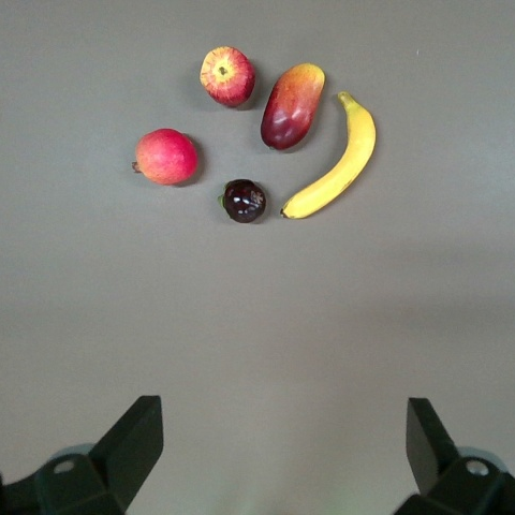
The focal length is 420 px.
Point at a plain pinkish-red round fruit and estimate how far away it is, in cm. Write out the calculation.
Location: (164, 152)
Opposite edges: (135, 150), (196, 162)
Apparent span = sqrt((196 - 135)^2 + (162 - 150)^2) = 62 px
Actual span ≈ 7.9 cm
Depth = focal length * actual span / apparent span = 420 * 7.9 / 62 = 53.5 cm
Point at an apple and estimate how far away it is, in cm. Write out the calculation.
Location: (226, 74)
Opposite edges: (209, 94), (246, 57)
Apparent span = sqrt((246 - 209)^2 + (94 - 57)^2) = 52 px
Actual span ≈ 6.8 cm
Depth = focal length * actual span / apparent span = 420 * 6.8 / 52 = 54.9 cm
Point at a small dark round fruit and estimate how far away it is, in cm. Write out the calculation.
Location: (244, 199)
Opposite edges: (231, 182), (256, 218)
Apparent span = sqrt((256 - 231)^2 + (218 - 182)^2) = 44 px
Actual span ≈ 6.0 cm
Depth = focal length * actual span / apparent span = 420 * 6.0 / 44 = 57.3 cm
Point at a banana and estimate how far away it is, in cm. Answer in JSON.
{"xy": [324, 190], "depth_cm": 57.5}
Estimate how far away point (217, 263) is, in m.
0.631
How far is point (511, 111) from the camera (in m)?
0.587
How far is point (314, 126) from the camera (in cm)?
59.8
